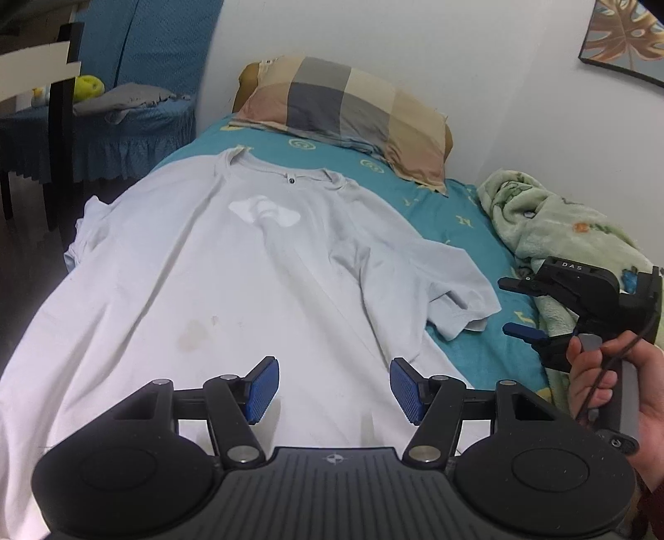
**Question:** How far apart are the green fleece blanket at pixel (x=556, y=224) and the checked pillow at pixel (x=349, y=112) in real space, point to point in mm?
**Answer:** 690

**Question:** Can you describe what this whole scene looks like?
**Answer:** A white shirt is spread out over a bed with a teal sheet, with a checked pillow at the head and a pale green blanket on the right. A black gripper with blue tips reaches in from the bottom, and a hand holds another black device with blue tips at the right. Behind the bed, there is a seat draped in blue fabric on the left and part of a framed leaf picture on the wall.

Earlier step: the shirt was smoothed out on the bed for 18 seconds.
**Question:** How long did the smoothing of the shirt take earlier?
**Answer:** Smoothing the shirt took 18 seconds.

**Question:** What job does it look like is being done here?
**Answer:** It looks like someone is using a pair of hand-held grippers to fold a white shirt on a bed.

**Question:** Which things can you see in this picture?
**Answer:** I can see a white shirt, a bed with a teal sheet, a checked pillow, a pale green blanket, black grippers with blue tips, a hand, a blue-draped seat, a yellow object and a framed leaf picture.

